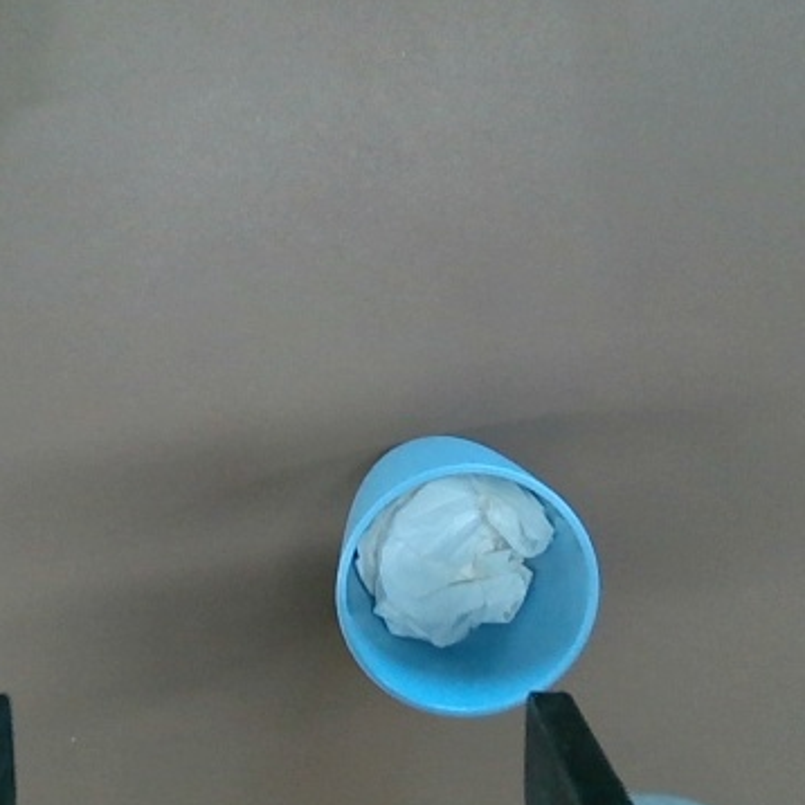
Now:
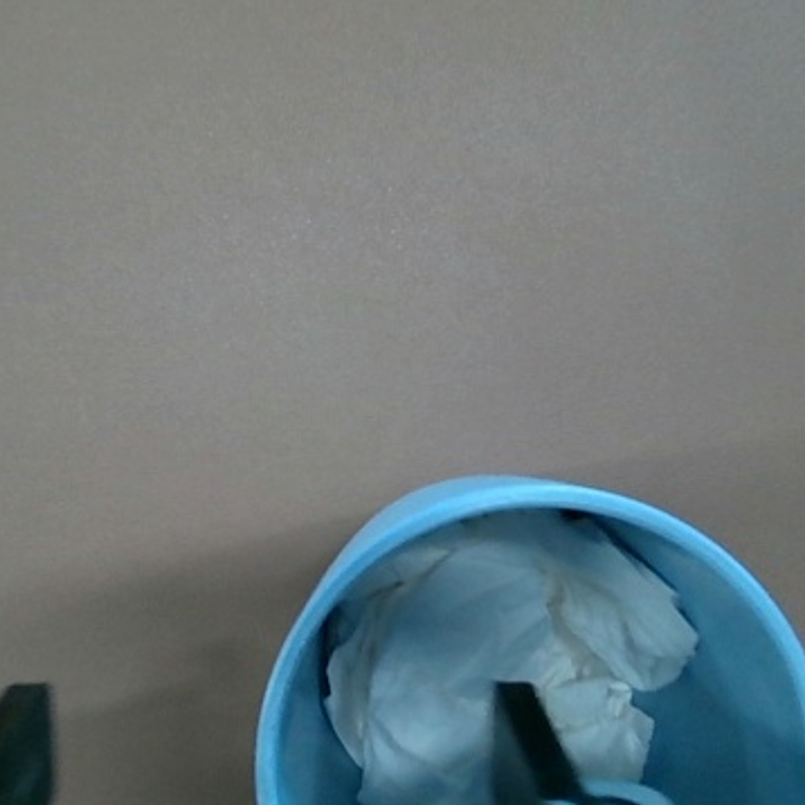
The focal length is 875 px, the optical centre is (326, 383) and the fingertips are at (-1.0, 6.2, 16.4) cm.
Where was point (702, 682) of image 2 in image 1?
[556, 558]
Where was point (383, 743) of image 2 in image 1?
[387, 584]
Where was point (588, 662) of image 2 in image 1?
[499, 541]
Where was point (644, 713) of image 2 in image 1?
[527, 569]
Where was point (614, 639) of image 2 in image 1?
[514, 529]
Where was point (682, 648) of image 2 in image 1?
[547, 536]
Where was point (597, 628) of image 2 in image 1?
[505, 523]
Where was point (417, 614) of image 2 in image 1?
[407, 515]
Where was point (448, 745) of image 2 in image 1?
[421, 586]
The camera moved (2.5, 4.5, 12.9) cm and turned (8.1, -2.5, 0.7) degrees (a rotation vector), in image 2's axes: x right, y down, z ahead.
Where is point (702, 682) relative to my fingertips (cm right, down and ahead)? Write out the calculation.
Same point in image 1: (556, 558)
Lens distortion: small
Without the rotation = (556, 558) rotated by (-8.1, 2.5, -0.7) degrees = (610, 691)
Disparity in x = 610 − 702 = -92 px
Pixels from centre = 610 − 326 = 284 px
Depth = (focal length × move right − pixels from centre × move ahead) / disparity = (875 × 2.5 − 284 × 12.9) / (-92) = (2187.5 − 3663.6) / (-92) = -1476.1 / (-92) = 16.0 cm
Right of the camera = (x − centre x) × depth / focal length = (702 − 326) × 16.0 / 875 = 6.9 cm
Down from the camera = (y − centre y) × depth / focal length = (682 − 383) × 16.0 / 875 = 5.5 cm
From the fingertips = (right, down, depth) − fingertips = (6.9, 5.5, 16.0) − (-1.0, 6.2, 16.4) = (7.9, -0.7, -0.4) cm
Between the fingers? no
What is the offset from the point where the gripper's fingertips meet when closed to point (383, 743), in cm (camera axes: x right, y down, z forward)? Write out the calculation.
Same point in image 1: (387, 584)
Lens distortion: small
Without the rotation = (387, 584) rotated by (-8.1, 2.5, -0.7) degrees = (432, 720)
Disparity in x = 432 − 383 = 49 px
Pixels from centre = 432 − 326 = 106 px
Depth = (focal length × move right − pixels from centre × move ahead) / disparity = (875 × 2.5 − 106 × 12.9) / 49 = (2187.5 − 1367.4) / 49 = 820.1 / 49 = 16.7 cm
Right of the camera = (x − centre x) × depth / focal length = (383 − 326) × 16.7 / 875 = 1.1 cm
Down from the camera = (y − centre y) × depth / focal length = (743 − 383) × 16.7 / 875 = 6.9 cm
From the fingertips = (right, down, depth) − fingertips = (1.1, 6.9, 16.7) − (-1.0, 6.2, 16.4) = (2.1, 0.7, 0.3) cm
Between the fingers? maybe
